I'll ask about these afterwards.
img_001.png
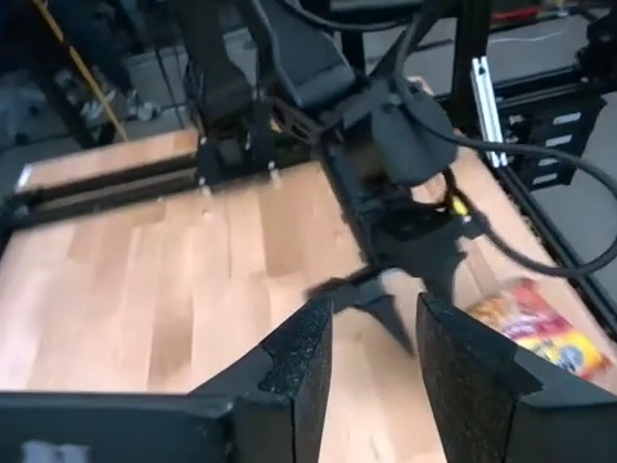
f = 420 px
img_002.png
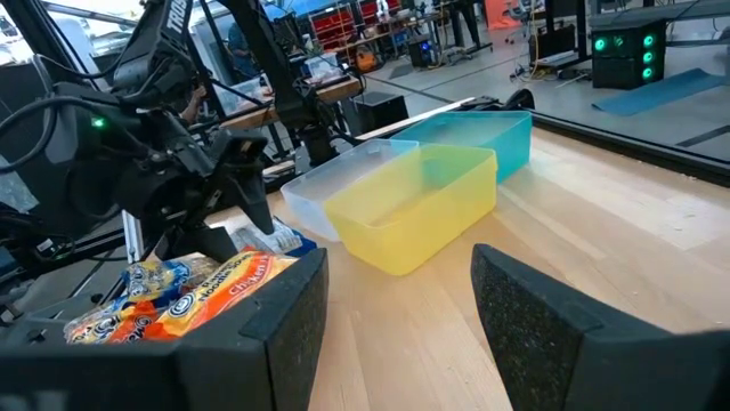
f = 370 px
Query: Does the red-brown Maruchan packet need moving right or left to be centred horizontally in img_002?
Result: Right.
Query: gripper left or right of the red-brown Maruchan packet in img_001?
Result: Left.
